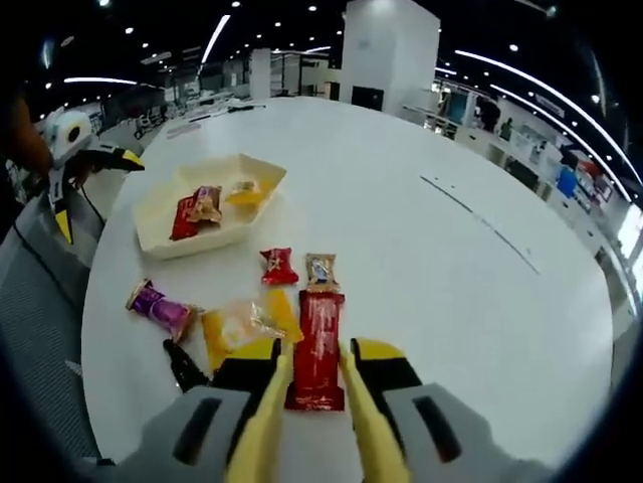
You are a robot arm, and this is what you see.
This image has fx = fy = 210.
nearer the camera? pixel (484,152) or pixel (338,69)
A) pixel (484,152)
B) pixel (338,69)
A)

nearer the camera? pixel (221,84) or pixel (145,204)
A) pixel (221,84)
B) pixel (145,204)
B)

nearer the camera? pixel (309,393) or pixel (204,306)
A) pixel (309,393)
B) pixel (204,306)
A)

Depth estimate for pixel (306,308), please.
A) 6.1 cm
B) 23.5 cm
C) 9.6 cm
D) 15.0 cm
D)

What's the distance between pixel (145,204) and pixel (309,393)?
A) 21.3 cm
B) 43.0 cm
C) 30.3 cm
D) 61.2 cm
C)

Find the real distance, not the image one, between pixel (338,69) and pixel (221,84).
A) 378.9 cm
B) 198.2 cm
A)

